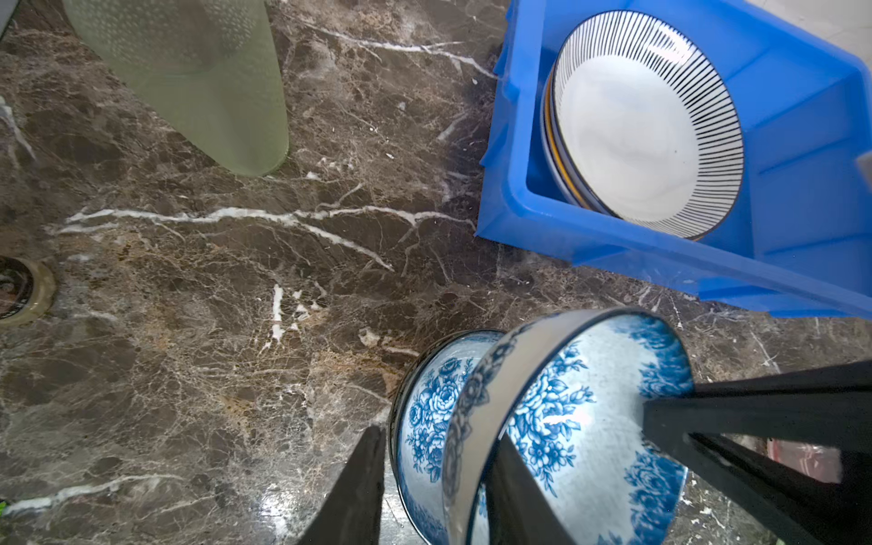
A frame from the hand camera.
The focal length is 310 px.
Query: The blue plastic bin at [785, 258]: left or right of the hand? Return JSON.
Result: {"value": "right"}
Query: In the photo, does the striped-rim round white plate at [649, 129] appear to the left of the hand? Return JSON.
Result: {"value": false}
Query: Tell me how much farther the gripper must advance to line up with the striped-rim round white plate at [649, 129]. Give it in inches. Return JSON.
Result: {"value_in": 10.7}
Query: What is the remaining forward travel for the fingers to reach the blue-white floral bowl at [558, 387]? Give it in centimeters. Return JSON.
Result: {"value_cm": 4.8}
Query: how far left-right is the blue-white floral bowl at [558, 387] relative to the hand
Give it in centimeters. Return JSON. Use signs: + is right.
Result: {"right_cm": 6.3}
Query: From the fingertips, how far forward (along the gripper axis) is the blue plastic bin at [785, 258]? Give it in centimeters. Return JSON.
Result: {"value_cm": 23.2}
